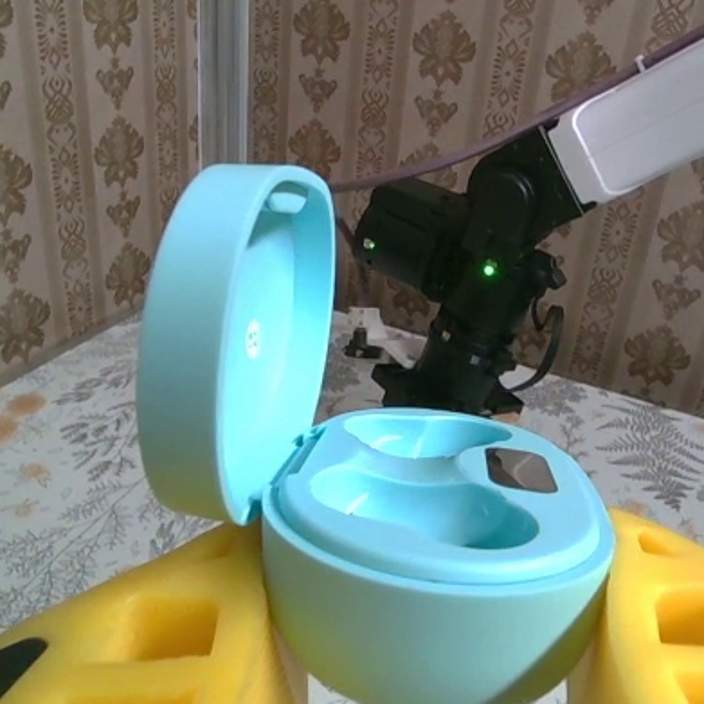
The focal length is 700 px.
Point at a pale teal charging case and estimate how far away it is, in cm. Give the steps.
Location: (380, 623)
Endpoints: (157, 251), (550, 687)
Apparent size = √((550 − 157)² + (687 − 251)²) = 587 px
Actual size ≈ 6.2 cm
Distance from the camera = focal length × actual size ÷ apparent size = 700 × 6.2 ÷ 587 = 7.4 cm
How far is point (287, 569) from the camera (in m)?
0.074
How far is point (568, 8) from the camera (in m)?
0.655
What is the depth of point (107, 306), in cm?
75.3
